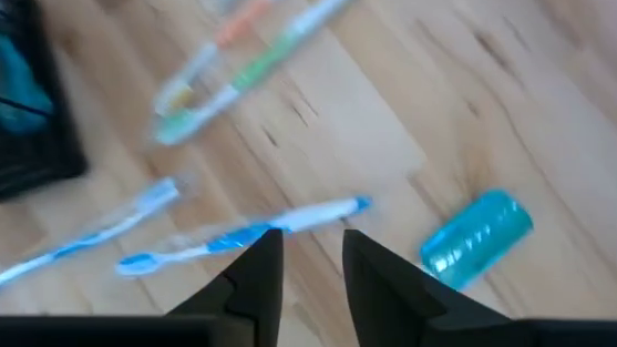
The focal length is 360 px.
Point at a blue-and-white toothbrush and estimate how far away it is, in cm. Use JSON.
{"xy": [305, 218], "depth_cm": 24.8}
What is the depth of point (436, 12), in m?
0.255
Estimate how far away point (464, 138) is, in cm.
24.8
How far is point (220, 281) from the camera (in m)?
0.071
